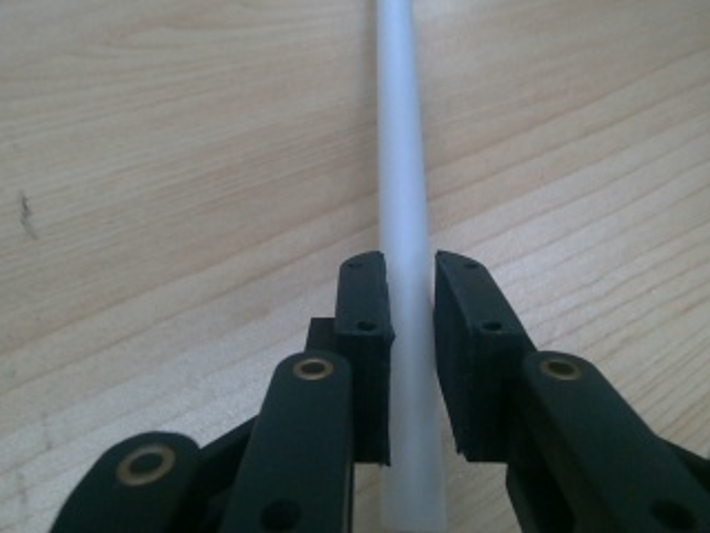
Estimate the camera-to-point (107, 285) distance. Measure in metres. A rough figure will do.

0.14 meters

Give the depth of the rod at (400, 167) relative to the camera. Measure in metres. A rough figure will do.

0.13 meters

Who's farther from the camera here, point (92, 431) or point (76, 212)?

point (76, 212)

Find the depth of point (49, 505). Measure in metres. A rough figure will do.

0.12 meters

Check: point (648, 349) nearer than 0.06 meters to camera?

no

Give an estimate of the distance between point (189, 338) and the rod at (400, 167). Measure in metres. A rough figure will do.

0.07 meters

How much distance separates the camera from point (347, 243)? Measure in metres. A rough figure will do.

0.15 meters

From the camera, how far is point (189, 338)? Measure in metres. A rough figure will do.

0.14 meters

